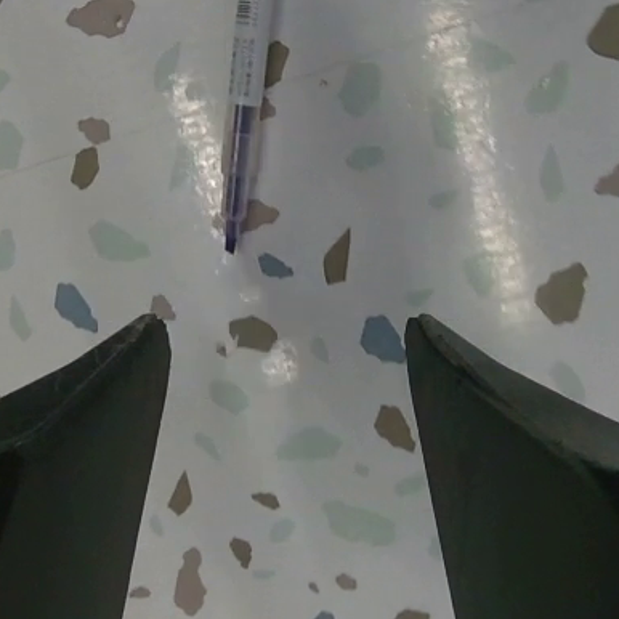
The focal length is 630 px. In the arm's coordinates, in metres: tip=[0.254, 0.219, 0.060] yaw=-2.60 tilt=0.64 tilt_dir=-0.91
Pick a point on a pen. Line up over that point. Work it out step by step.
Pen: at (250, 53)
Spot straight below the gripper: (301, 271)
Error right in the picture: about -0.014 m
Error up in the picture: about 0.066 m
Picture right, in the arm's axes = (cos(yaw), sin(yaw)) = (cos(-2.60), sin(-2.60)) = (-0.857, -0.516)
Picture up, in the arm's axes = (-sin(yaw), cos(yaw)) = (0.516, -0.857)
Move = error right * picture right + error up * picture up = -0.014 * (-0.857, -0.516) + 0.066 * (0.516, -0.857) = (0.046, -0.049) m
Goal = tip + move = (0.254, 0.219) + (0.046, -0.049) = (0.300, 0.170) m
Length of the move = sqrt(0.046^2 + (-0.049)^2) = 0.067 m
Lined up before moving (within 0.02 m)? 0.067 >= 0.02, so no
